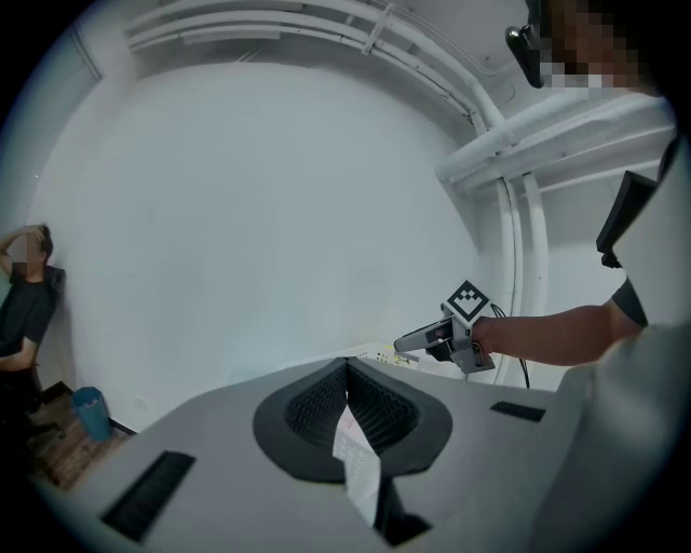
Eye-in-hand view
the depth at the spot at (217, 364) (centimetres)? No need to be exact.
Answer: around 52 cm
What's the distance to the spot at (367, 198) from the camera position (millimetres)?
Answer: around 747 mm
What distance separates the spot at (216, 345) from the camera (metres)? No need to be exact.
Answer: around 0.52 m
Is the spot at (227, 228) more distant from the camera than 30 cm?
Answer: yep
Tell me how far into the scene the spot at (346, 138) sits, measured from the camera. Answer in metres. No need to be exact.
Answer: around 0.71 m
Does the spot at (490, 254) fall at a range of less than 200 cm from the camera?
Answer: yep
